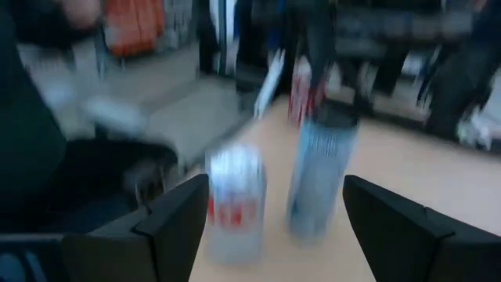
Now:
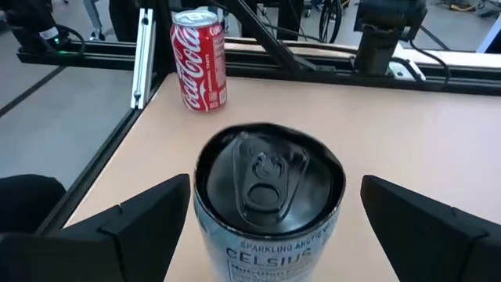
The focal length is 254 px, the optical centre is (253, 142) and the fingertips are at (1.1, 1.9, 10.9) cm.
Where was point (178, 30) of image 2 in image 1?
[299, 72]
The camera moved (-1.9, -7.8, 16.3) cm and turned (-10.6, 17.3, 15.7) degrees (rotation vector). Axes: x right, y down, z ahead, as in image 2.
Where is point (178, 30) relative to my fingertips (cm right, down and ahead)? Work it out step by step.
Match in image 1: (299, 72)
Lens distortion: small
With the camera's turn undone = (299, 72) rotated by (10.6, -17.3, -15.7) degrees = (194, 18)
Disparity in x = 194 - 178 = 16 px
Pixels from centre = 194 - 253 = -59 px
Depth = (focal length * move right - pixels from centre * move ahead) / disparity = (254 * (-1.9) - (-59) * 16.3) / 16 = (-482.6 - (-961.7)) / 16 = 479.1 / 16 = 29.9 cm
Right of the camera = (x - centre x) * depth / focal length = (178 - 253) * 29.9 / 254 = -8.8 cm
Down from the camera = (y - centre y) * depth / focal length = (30 - 142) * 29.9 / 254 = -13.2 cm
From the fingertips = (right, down, depth) - fingertips = (-8.8, -13.2, 29.9) - (1.1, 1.9, 10.9) = (-9.9, -15.1, 19.0) cm
If I closed now, would that point be between the fingertips? no
